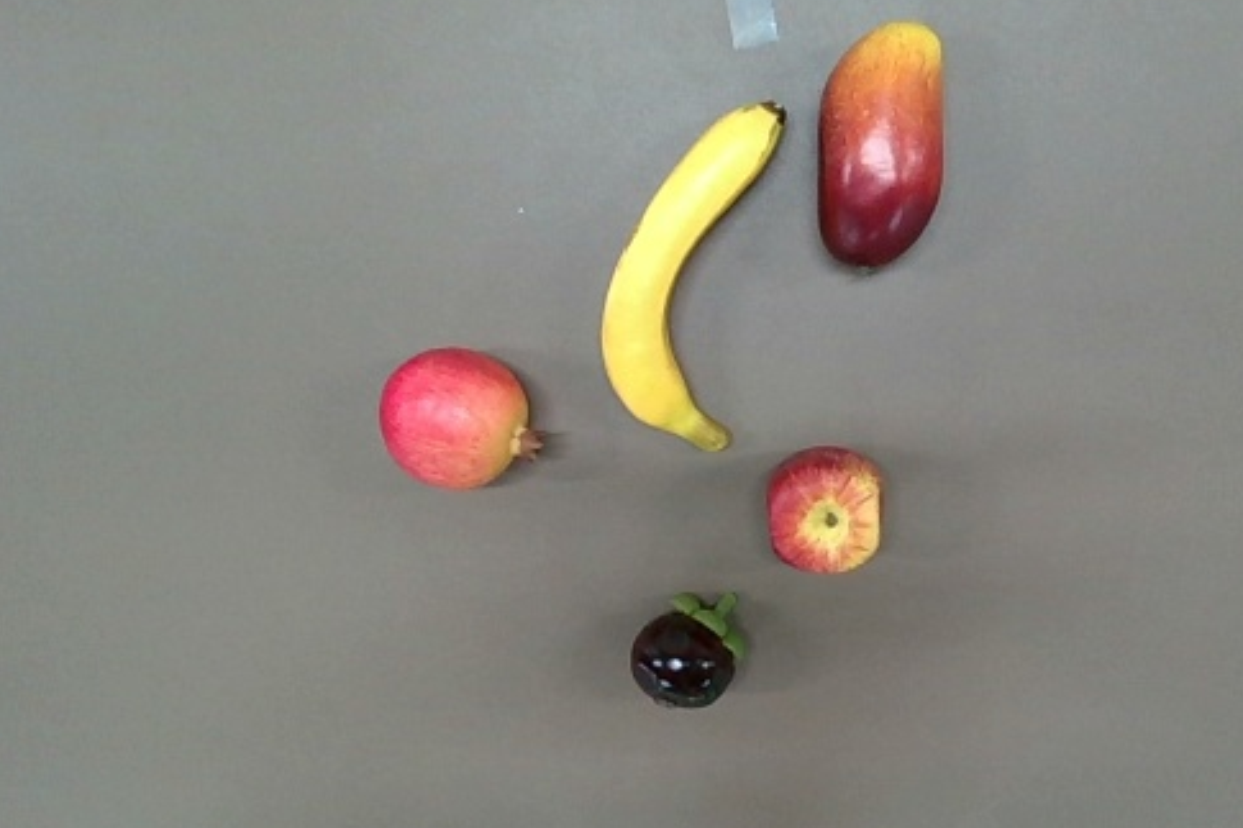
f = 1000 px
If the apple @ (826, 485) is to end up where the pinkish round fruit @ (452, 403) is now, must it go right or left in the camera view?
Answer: Left.
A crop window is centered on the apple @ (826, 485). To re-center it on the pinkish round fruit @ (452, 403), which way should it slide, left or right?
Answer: Left.
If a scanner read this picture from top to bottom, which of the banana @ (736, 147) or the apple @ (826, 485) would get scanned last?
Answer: The apple.
